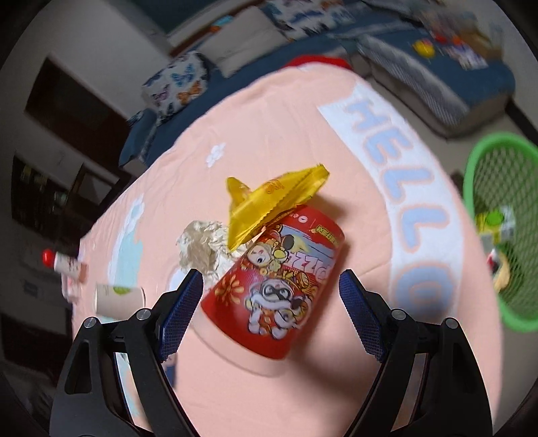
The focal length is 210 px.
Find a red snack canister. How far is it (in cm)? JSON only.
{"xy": [266, 298], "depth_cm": 12.2}
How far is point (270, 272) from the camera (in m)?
0.129
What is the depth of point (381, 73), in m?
0.919
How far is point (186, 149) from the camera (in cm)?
37.7
